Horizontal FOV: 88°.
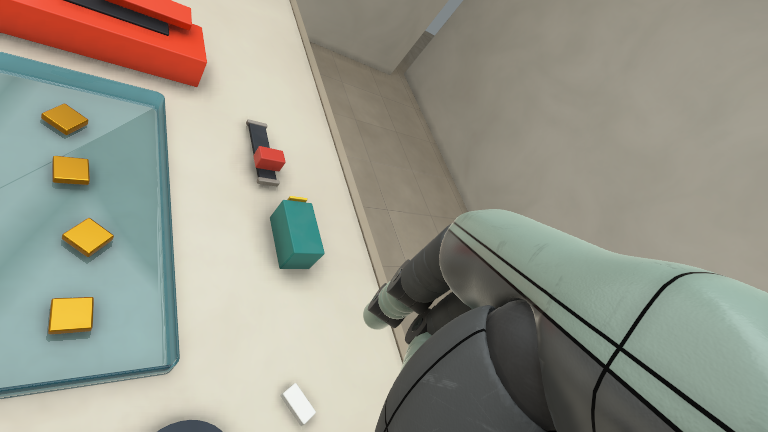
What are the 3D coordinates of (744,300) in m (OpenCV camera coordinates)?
(0.057, 0.013, 0.063)

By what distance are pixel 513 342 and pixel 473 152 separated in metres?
2.546

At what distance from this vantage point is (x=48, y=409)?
0.355 metres

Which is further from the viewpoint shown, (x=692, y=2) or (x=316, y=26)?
(x=316, y=26)

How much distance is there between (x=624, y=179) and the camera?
1.856 metres

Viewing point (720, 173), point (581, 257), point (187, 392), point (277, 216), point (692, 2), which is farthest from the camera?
point (692, 2)

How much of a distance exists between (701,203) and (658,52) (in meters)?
0.706

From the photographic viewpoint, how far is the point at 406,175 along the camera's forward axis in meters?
2.333

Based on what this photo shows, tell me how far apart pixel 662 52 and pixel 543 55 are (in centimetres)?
58.9

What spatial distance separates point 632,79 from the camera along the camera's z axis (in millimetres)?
1867

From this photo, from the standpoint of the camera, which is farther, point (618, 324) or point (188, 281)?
point (188, 281)

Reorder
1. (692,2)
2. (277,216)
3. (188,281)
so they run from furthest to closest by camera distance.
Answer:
1. (692,2)
2. (277,216)
3. (188,281)

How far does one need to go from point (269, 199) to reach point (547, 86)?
79.08 inches

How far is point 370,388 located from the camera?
56.0 centimetres

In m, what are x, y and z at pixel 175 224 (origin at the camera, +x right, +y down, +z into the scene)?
(-0.272, 0.011, 0.522)

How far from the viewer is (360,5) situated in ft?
7.931

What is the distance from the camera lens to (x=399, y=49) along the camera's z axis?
2.783m

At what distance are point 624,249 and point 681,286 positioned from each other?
2.057m

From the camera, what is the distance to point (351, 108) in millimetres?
2380

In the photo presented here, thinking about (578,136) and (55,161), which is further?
(578,136)

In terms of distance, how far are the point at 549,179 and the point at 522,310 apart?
7.299ft

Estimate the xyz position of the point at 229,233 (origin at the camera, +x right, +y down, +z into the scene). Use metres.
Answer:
(-0.217, 0.025, 0.562)

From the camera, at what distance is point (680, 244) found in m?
1.671
